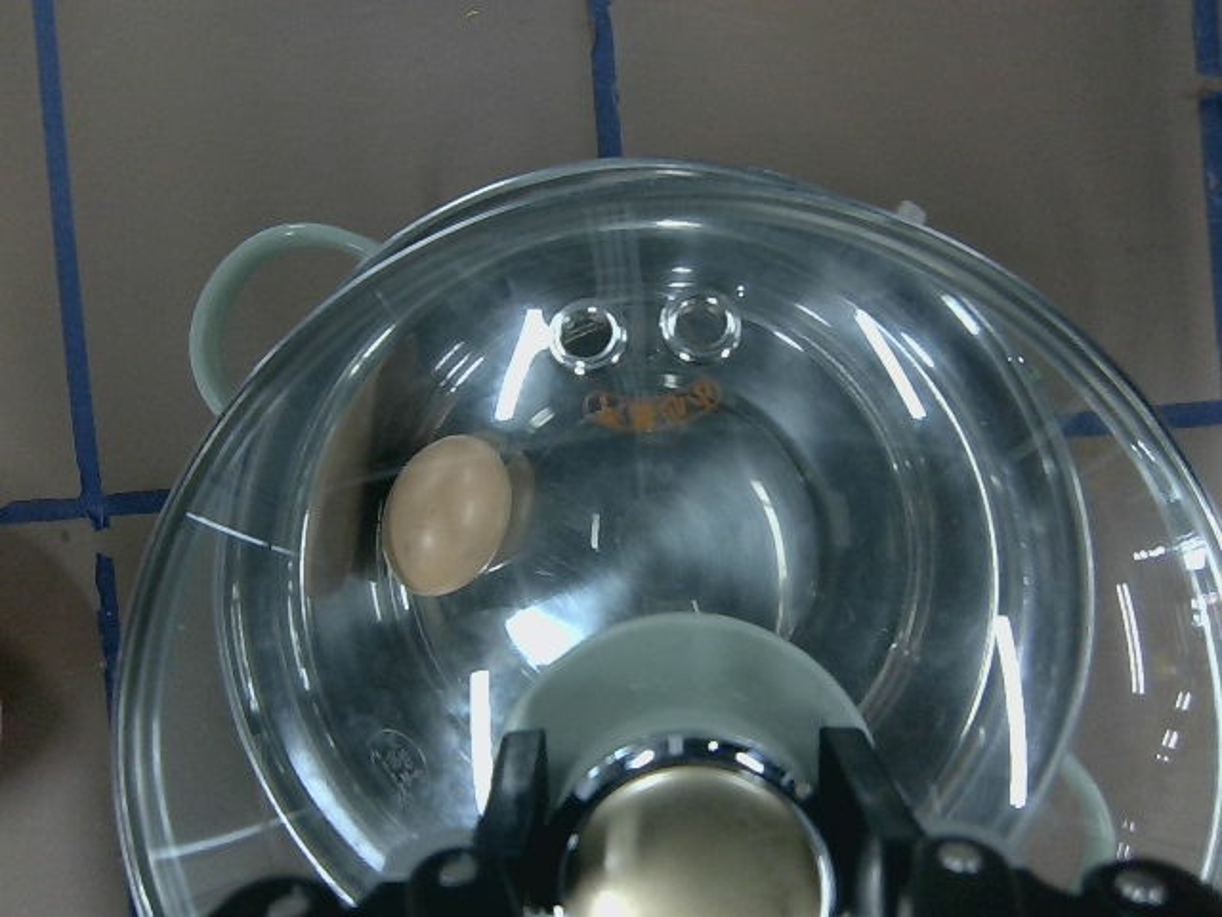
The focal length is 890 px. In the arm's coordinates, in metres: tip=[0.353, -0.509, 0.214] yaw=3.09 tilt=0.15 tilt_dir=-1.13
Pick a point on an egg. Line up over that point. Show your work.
Egg: pixel (451, 495)
Going straight down, the gripper lands at: (680, 778)
Gap right in the picture ≈ -0.066 m
Gap up in the picture ≈ 0.051 m
Picture right, in the arm's axes = (cos(yaw), sin(yaw)) = (cos(3.09), sin(3.09)) = (-0.999, 0.052)
Picture up, in the arm's axes = (-sin(yaw), cos(yaw)) = (-0.052, -0.999)
Move = gap right × picture right + gap up × picture up = -0.066 × (-0.999, 0.052) + 0.051 × (-0.052, -0.999) = (0.063, -0.054) m
Goal = tip + move = (0.353, -0.509) + (0.063, -0.054) = (0.416, -0.563) m
Distance to move = √(0.063² + (-0.054)²) = 0.083 m
Lined up before moving (within 0.02 m)? 0.083 ≥ 0.02, so no
